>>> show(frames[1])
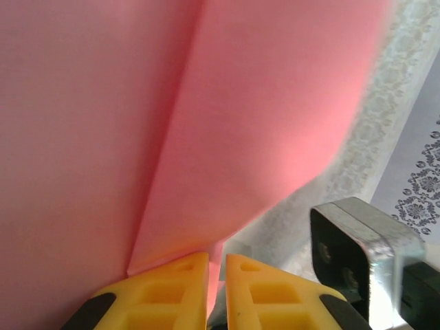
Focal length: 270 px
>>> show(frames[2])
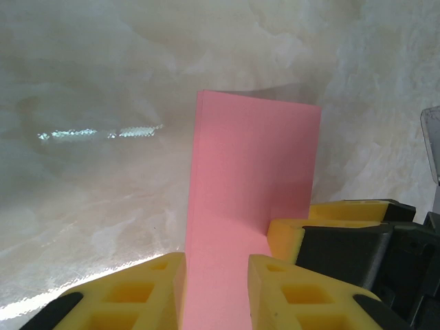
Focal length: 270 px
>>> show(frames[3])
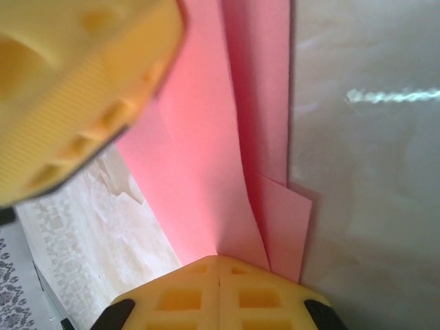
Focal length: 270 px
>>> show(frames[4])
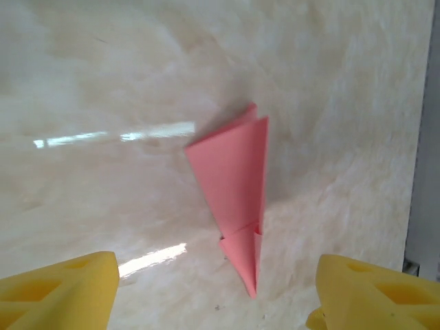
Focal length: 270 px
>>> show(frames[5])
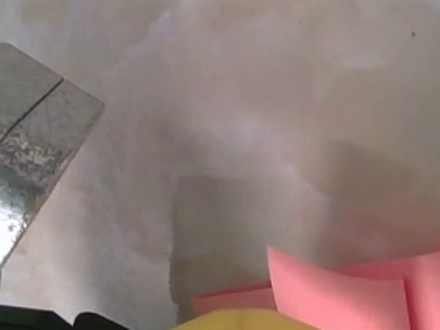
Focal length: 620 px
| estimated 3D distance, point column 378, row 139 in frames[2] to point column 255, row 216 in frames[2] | 8 in |
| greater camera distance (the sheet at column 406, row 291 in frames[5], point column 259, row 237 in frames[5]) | point column 259, row 237 in frames[5] |
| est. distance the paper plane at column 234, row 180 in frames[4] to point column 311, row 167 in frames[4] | 5 in |
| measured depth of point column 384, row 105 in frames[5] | 4 in |
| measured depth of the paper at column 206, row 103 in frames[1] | 4 in |
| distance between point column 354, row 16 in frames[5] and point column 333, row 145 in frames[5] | 1 in |
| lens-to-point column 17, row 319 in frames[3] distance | 22 in |
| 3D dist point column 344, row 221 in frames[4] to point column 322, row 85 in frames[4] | 8 in |
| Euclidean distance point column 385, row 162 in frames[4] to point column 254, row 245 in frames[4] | 12 in |
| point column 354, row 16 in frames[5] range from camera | 4 in |
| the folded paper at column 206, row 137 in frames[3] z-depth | 3 in |
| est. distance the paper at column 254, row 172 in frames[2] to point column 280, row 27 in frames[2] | 4 in |
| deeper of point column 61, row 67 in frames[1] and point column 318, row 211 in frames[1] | point column 318, row 211 in frames[1] |
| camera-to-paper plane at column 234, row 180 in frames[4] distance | 10 in |
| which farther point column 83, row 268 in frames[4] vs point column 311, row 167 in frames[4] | point column 311, row 167 in frames[4] |
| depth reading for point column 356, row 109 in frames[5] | 4 in |
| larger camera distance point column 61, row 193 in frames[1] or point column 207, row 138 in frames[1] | point column 207, row 138 in frames[1] |
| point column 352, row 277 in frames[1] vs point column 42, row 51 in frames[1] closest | point column 42, row 51 in frames[1] |
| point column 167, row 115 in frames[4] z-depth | 8 in |
